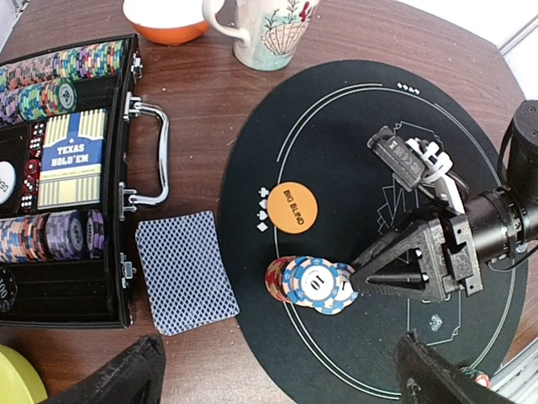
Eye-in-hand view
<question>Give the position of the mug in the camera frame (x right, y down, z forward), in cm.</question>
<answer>(-0.4, -17.7, 23.9)</answer>
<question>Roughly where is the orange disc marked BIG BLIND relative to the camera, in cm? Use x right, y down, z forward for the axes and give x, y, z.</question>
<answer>(1.0, -0.2, 26.0)</answer>
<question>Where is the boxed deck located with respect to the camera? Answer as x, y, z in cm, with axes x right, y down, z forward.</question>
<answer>(-18.2, -4.3, 20.3)</answer>
